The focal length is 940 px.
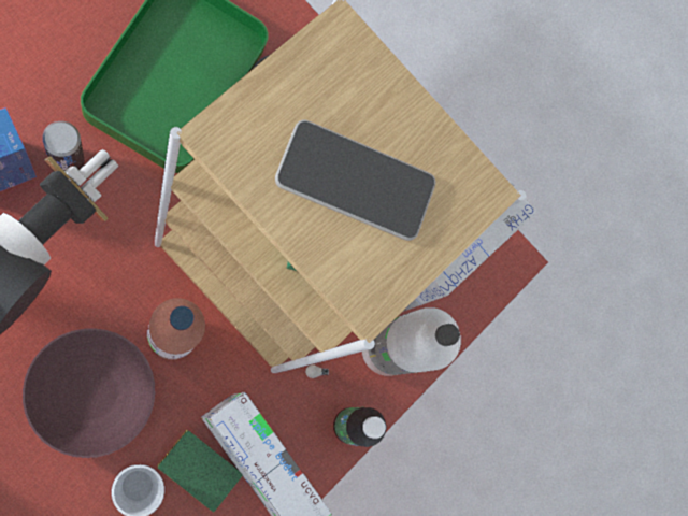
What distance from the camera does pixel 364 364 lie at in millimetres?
1536

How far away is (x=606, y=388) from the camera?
8.140 ft

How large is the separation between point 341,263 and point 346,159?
103mm

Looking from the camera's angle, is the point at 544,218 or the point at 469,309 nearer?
the point at 469,309

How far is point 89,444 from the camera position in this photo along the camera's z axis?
1397mm

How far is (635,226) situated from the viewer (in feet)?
8.447

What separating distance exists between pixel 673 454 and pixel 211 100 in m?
1.644

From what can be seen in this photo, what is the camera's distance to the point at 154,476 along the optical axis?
1.379 metres

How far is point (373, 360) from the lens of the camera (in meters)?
1.486

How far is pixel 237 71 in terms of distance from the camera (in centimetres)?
156.3

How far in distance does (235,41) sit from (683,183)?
5.102 feet

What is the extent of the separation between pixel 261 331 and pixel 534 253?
50.0cm

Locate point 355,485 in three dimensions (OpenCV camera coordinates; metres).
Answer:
(0.028, 0.556, 2.296)

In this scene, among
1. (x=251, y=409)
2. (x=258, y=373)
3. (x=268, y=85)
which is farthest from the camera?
(x=258, y=373)

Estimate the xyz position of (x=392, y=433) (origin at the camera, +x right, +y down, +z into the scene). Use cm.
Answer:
(12.2, 43.7, 233.6)

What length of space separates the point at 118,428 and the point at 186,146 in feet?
2.161

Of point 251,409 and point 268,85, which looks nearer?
point 268,85

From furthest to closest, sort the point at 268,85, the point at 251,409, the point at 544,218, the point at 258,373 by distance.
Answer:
the point at 544,218
the point at 258,373
the point at 251,409
the point at 268,85

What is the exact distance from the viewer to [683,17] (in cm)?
271.4

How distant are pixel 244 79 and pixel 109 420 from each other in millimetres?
712

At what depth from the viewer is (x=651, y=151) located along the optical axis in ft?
8.604

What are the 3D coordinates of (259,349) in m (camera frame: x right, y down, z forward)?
(-0.134, 0.145, 1.486)
